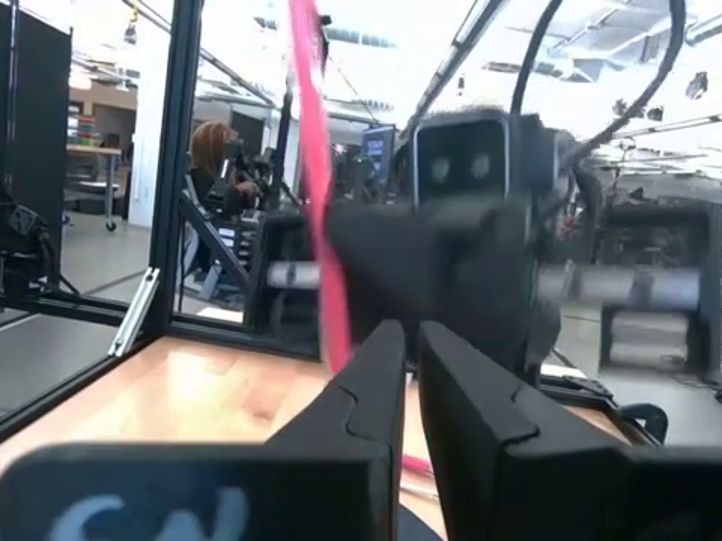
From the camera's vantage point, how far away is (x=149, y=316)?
77.2 centimetres

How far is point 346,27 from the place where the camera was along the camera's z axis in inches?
160.61

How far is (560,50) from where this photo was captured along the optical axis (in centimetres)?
429.7

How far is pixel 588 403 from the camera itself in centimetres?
76.8

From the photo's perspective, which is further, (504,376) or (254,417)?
(254,417)

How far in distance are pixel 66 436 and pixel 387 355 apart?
0.542 metres

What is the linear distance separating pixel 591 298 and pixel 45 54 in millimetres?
3255

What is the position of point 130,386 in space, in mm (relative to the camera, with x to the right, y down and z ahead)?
(-299, 151, 624)

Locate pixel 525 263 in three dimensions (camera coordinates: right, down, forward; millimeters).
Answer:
(58, -2, 171)

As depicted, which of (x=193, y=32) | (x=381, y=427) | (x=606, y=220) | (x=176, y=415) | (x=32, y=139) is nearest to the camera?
(x=381, y=427)

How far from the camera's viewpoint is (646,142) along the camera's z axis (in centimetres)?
459.7

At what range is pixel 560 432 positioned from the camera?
0.061 m

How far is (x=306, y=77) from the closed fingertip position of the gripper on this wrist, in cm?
8.1

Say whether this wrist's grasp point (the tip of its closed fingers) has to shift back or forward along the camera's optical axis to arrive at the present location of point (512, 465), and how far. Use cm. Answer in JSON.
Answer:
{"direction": "back", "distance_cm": 5.2}

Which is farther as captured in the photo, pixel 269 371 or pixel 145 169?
pixel 145 169

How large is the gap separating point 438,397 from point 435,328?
18 millimetres

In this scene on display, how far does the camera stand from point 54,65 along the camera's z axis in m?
2.678

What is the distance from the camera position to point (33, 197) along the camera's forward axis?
8.934 ft

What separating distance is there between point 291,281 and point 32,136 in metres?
3.056

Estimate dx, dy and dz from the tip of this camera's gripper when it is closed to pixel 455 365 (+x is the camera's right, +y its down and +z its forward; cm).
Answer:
(0.6, -0.2, -2.8)

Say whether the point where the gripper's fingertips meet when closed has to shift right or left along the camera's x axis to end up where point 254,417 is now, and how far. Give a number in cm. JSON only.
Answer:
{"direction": "left", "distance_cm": 14.1}

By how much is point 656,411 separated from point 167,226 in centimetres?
77.5

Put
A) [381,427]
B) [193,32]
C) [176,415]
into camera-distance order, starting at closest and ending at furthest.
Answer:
1. [381,427]
2. [176,415]
3. [193,32]

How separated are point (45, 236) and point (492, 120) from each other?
833mm

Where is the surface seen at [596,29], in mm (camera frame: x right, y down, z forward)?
(1966, -2016, 4013)

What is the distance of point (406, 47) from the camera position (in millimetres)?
4108

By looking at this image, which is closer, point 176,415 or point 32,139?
point 176,415
